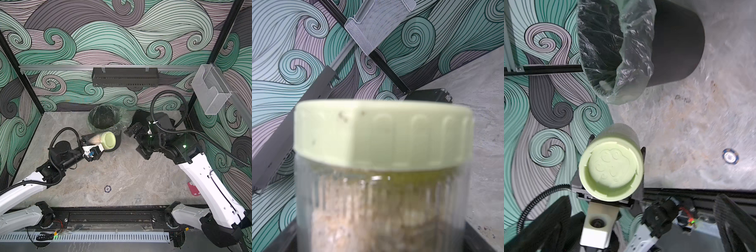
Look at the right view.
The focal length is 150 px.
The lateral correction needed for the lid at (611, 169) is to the left.
